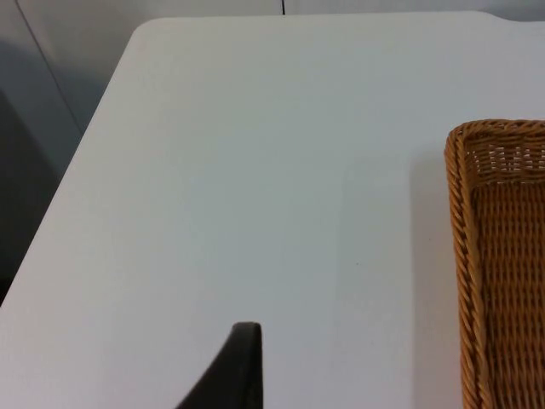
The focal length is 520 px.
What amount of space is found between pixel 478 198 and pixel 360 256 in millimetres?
125

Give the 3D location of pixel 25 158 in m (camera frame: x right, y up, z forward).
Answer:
(-0.488, 0.108, 1.025)

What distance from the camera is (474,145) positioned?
1.574 ft

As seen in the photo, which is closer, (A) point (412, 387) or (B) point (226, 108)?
(A) point (412, 387)

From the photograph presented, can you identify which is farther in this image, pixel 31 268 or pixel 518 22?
pixel 518 22

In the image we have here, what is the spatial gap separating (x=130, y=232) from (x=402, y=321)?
0.877 feet

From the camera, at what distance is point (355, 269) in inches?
18.20

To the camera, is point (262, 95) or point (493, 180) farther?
point (262, 95)

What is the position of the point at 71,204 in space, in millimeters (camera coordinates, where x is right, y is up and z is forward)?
(-209, 9, 540)

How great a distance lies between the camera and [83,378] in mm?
418

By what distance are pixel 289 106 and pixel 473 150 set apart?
0.729ft

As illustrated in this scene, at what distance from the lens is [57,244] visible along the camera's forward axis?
50.8 cm

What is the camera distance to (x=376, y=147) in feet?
1.83

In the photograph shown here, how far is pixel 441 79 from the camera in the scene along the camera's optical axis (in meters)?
0.62

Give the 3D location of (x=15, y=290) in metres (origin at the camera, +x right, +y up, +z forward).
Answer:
(-0.235, -0.070, 0.477)

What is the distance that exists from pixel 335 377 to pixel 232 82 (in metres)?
0.40

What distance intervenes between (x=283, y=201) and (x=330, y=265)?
3.50 inches

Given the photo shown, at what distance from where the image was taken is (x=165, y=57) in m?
0.70

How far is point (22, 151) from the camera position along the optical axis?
1.01 m

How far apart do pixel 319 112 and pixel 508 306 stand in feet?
0.97

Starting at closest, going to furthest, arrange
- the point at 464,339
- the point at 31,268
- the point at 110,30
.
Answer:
the point at 464,339 < the point at 31,268 < the point at 110,30

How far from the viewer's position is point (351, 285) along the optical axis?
0.45 m

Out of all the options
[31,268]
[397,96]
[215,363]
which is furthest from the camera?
[397,96]
